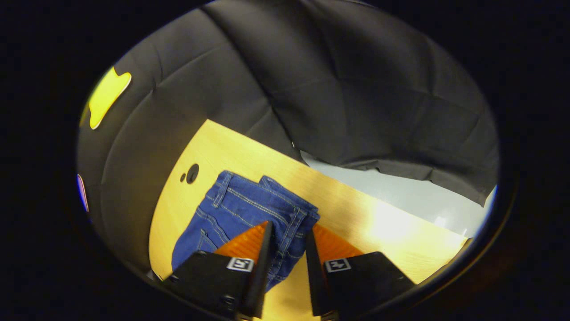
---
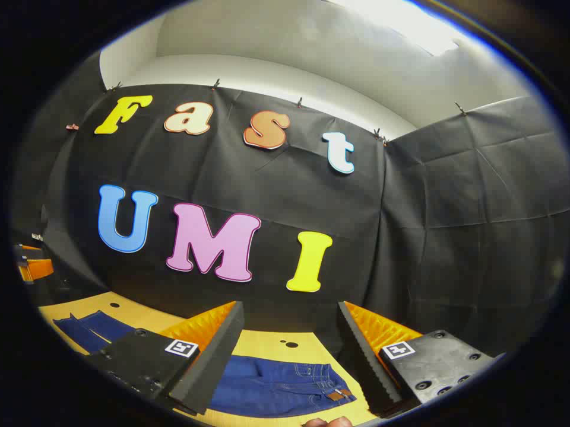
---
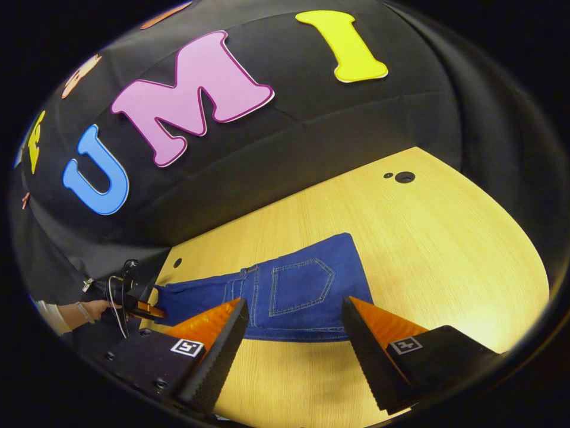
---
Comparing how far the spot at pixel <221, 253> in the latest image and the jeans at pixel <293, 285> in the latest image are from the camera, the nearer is the jeans at pixel <293, 285> in the latest image.
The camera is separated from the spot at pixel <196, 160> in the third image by 44 cm.
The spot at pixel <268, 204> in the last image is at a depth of 60 cm.
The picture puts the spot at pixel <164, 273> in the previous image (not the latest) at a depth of 64 cm.
